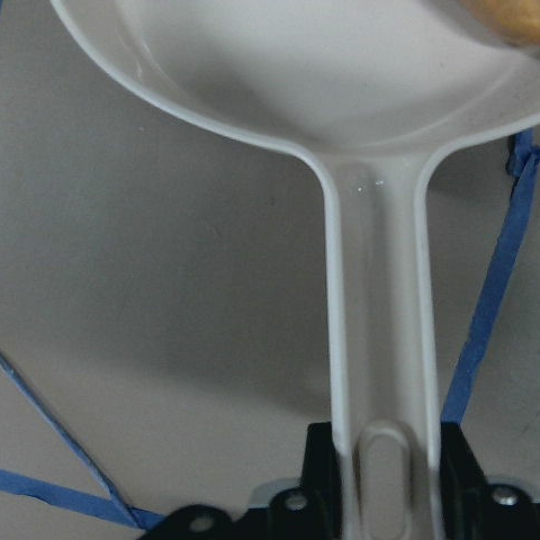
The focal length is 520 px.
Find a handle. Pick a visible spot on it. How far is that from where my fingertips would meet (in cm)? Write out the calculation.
Where the fingertips would meet: pixel (383, 459), depth ≈ 16.0 cm
Handle: pixel (383, 371), depth ≈ 15.3 cm
Forward = object depth − fingertip depth = 15.3 − 16.0 = -0.7 cm
Right of the fingertips ≈ -0.1 cm
Down from the fingertips ≈ -2.8 cm
Total distance = √(forward² + right² + down²) = √((-0.7)² + (-0.1)² + (-2.8)²) = 2.9 cm
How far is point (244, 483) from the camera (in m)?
0.234
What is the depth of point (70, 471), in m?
0.233
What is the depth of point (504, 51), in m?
0.214
